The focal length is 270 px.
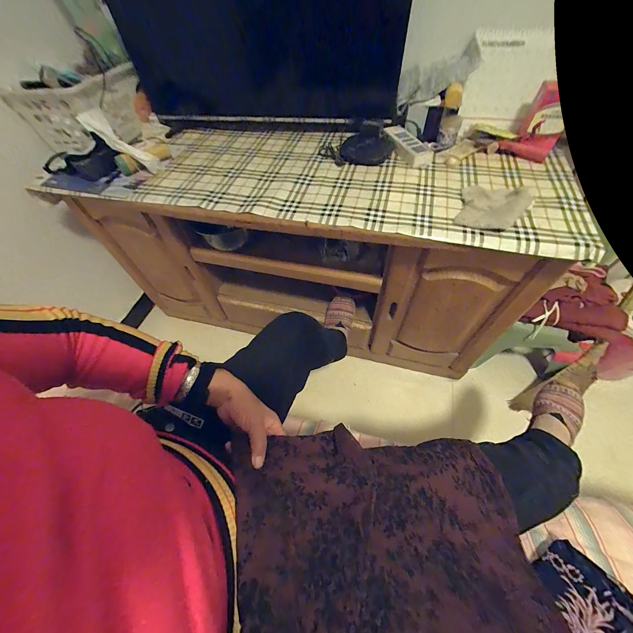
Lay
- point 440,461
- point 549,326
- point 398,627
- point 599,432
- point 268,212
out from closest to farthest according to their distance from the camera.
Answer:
point 398,627 < point 440,461 < point 268,212 < point 549,326 < point 599,432

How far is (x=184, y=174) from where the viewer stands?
0.726 m

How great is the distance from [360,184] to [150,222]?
1.903 ft

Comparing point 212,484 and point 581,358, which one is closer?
point 212,484

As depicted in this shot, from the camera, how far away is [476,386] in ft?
3.462

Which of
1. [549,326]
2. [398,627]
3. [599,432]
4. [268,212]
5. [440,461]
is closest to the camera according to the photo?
[398,627]

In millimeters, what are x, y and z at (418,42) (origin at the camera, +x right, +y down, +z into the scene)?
(251, -675, 668)

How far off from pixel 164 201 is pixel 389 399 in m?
0.982

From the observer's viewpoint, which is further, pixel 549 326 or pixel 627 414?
pixel 627 414

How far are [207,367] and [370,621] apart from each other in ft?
1.129

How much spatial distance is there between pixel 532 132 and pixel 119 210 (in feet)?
3.538

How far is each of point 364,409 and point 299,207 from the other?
0.768 m

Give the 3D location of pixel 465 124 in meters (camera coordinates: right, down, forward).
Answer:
(0.398, -0.511, 0.723)

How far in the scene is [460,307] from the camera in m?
0.748

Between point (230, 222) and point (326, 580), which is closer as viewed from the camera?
point (326, 580)

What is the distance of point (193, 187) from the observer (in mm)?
687

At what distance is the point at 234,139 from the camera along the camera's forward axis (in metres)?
0.848

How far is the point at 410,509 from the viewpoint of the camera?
0.336 metres

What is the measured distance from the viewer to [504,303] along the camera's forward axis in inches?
26.95

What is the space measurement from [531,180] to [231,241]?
0.769 metres

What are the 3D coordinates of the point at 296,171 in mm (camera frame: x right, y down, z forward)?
(-52, -381, 711)

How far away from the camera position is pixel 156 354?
1.141 ft

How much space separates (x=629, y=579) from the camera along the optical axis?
0.381m
